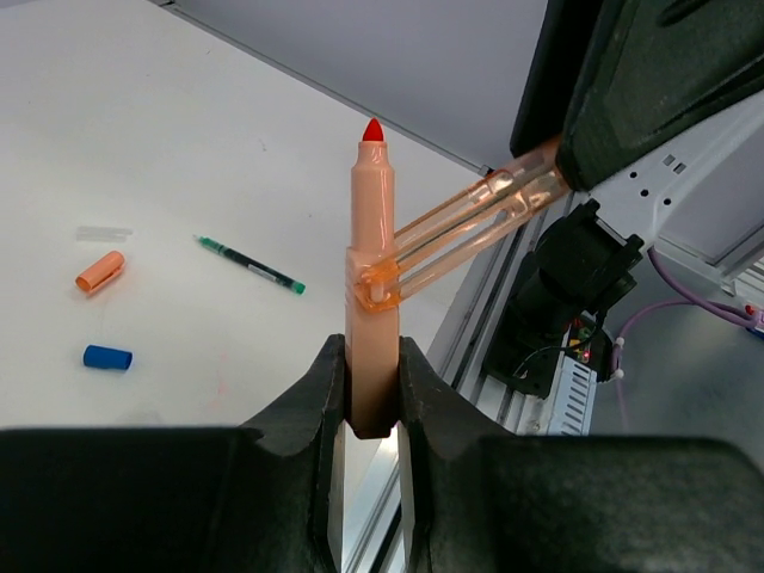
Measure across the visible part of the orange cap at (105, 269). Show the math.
Real size ≈ 4.4 cm
Edge pixels: (80, 289), (123, 255)
Size in the image = √((123 − 80)² + (289 − 255)²) = 55 px
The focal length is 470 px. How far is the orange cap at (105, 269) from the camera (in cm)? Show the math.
Distance = focal length × real size / size in the image = 470 × 4.4 / 55 = 37.6 cm
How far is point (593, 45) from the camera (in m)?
0.099
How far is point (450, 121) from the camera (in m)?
0.741
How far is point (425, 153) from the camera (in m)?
0.673
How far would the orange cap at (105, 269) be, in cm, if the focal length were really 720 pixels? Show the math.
Distance = focal length × real size / size in the image = 720 × 4.4 / 55 = 57.6 cm
